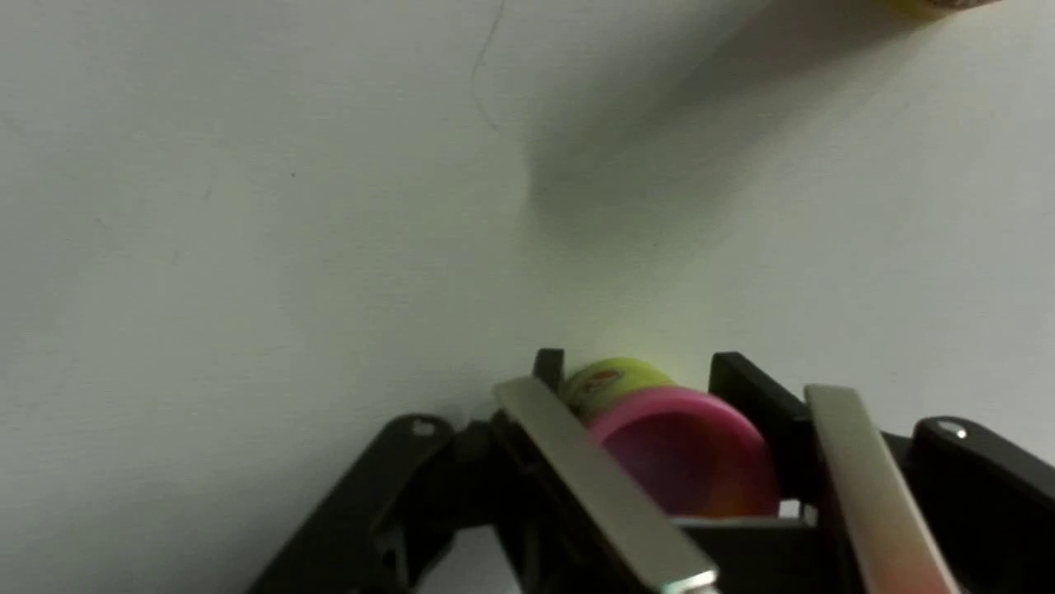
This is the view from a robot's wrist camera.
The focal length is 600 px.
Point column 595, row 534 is 10 centimeters above the table.
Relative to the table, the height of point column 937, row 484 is 8 centimeters.
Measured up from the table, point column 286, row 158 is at 0 centimeters.
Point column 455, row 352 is 0 centimeters above the table.
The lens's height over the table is 17 centimeters.
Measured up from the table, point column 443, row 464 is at 7 centimeters.
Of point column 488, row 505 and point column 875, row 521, point column 875, row 521 is higher.
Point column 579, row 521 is 9 centimeters above the table.
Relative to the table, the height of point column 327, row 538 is 9 centimeters.
